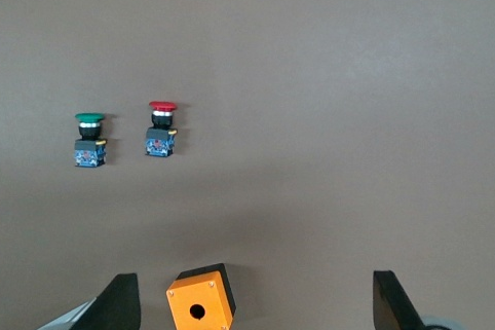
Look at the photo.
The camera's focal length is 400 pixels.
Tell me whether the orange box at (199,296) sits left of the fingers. Yes.
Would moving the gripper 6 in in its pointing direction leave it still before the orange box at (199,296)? Yes.
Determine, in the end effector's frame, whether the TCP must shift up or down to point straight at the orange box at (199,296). Down.
